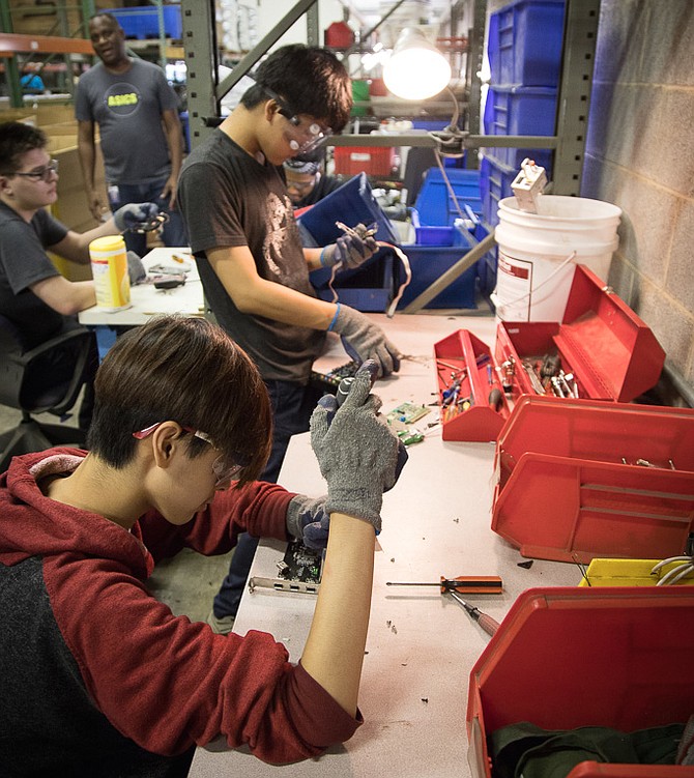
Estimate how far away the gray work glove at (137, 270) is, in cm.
250.8
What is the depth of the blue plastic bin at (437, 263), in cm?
241.8
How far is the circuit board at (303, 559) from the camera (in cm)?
105.2
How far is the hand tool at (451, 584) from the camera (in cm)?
100.3
